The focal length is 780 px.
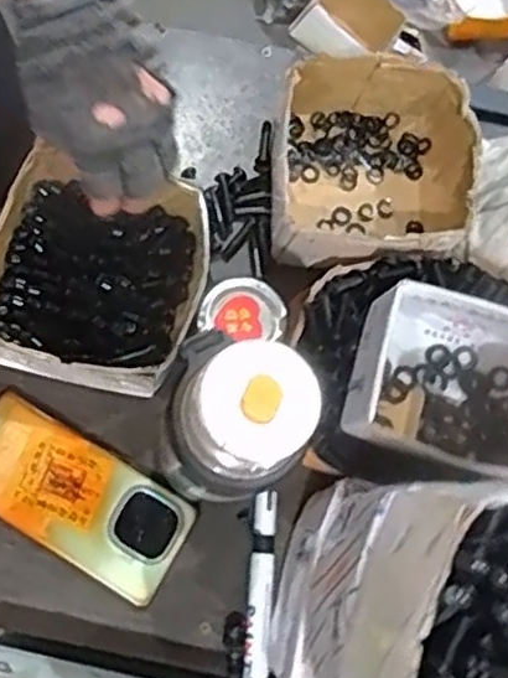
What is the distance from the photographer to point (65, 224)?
55.6cm

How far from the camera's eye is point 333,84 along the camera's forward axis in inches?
23.40

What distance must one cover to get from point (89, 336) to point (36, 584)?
172 mm

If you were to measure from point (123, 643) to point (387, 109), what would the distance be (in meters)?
0.447

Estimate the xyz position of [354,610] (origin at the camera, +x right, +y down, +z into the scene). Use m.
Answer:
(0.046, 0.130, 0.396)

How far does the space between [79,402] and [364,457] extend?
20.6 centimetres

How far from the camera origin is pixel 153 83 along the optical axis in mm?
421

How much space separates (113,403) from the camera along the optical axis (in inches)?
22.36

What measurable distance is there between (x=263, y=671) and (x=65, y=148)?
0.359 metres

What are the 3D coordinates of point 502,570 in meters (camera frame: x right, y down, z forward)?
(0.094, 0.089, 0.325)

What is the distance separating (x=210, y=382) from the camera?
35.5 centimetres

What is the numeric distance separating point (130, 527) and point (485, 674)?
280 mm

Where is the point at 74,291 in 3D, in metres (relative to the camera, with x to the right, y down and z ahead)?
(-0.130, -0.035, 0.549)

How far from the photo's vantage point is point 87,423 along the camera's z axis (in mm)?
563

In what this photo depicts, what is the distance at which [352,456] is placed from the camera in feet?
1.654

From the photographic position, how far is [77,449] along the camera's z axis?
21.50 inches

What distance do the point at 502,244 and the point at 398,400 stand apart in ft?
0.578

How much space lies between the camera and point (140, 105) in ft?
1.350
